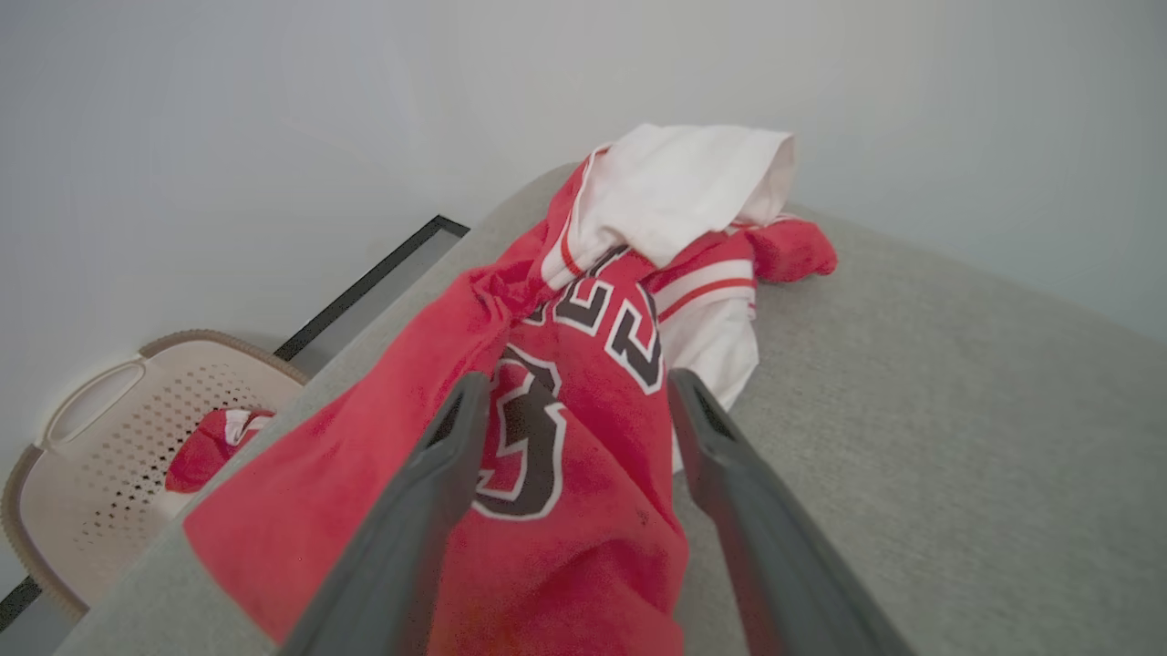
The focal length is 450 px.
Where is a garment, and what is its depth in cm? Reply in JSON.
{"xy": [565, 545], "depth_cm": 11.7}
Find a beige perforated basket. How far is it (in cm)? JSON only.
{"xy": [107, 499], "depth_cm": 41.0}
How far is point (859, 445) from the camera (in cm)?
18.0
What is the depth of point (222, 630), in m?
0.157
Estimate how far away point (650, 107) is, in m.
0.400
